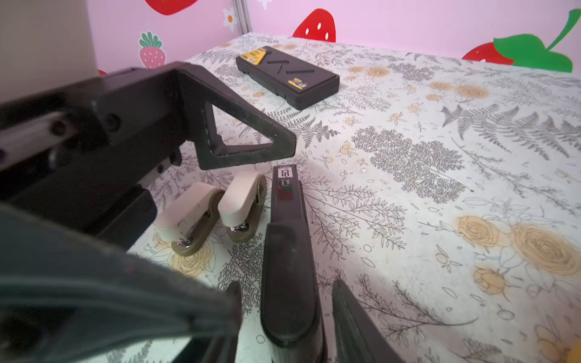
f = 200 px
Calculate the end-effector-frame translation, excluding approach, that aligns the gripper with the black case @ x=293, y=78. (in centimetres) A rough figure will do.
2 centimeters right and 7 centimeters up.
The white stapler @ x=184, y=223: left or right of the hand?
Left.
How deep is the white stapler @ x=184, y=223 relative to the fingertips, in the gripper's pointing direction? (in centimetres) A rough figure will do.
Approx. 8 centimeters.
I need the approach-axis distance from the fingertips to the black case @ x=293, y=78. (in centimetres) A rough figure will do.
Approx. 32 centimeters.
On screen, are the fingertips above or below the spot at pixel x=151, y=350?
Above.
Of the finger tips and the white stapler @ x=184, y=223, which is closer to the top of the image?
The white stapler @ x=184, y=223.
